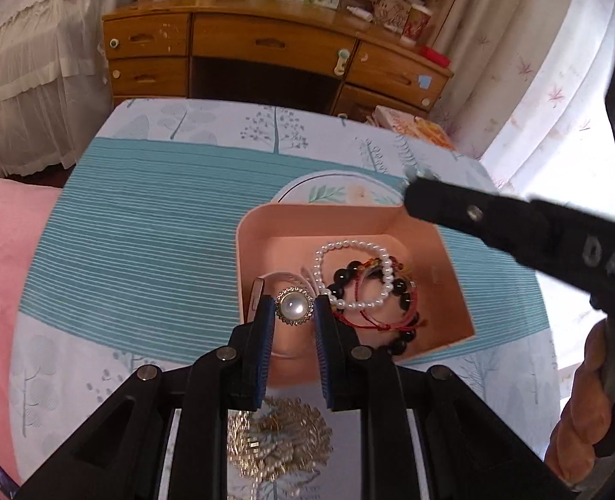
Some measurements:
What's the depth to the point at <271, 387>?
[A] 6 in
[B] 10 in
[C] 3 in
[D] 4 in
[A] 6 in
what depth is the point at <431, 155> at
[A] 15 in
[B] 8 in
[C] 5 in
[A] 15 in
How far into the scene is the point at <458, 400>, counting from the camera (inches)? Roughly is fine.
2 in
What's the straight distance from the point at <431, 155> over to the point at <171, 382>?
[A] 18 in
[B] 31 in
[A] 18 in
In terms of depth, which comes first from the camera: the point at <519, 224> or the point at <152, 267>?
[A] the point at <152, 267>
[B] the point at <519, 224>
[B] the point at <519, 224>
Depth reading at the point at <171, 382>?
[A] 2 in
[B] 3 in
[B] 3 in
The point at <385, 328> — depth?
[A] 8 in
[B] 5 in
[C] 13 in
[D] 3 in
[A] 8 in
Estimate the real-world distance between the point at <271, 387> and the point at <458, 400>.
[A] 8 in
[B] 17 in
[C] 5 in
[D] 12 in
[C] 5 in
